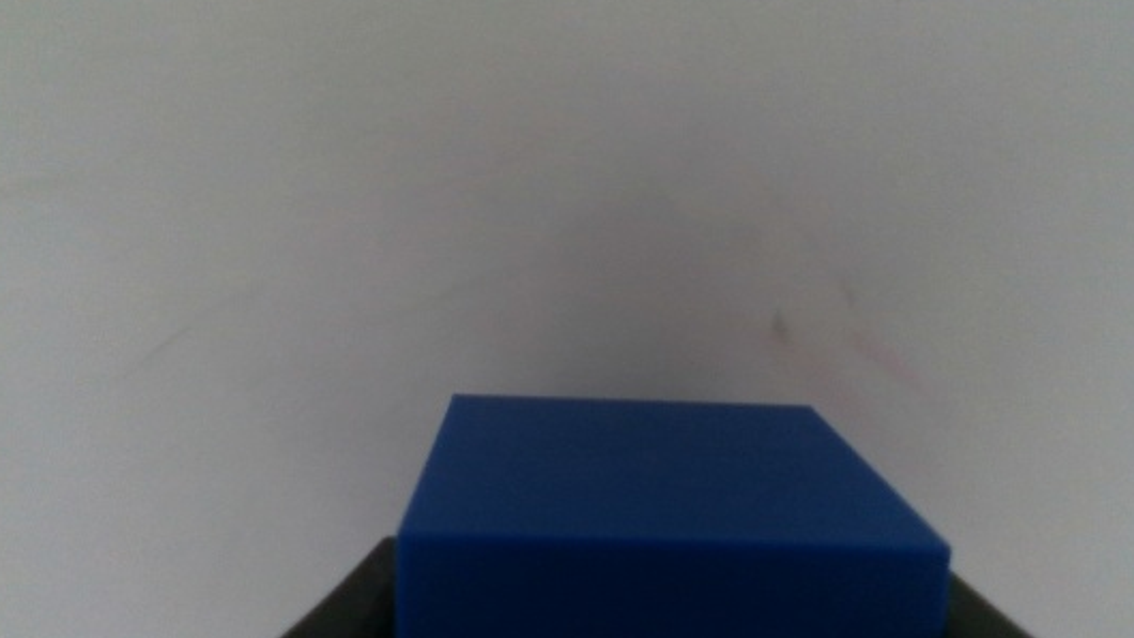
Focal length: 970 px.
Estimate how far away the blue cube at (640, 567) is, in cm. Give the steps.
Real size ≈ 5.6 cm
Endpoints: (396, 567), (946, 567)
Size in pixels = 946 − 396 = 550 px
Depth = focal length × real size / size in pixels = 970 × 5.6 / 550 = 9.9 cm
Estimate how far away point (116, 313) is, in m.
0.18
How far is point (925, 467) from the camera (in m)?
0.19
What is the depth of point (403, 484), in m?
0.18
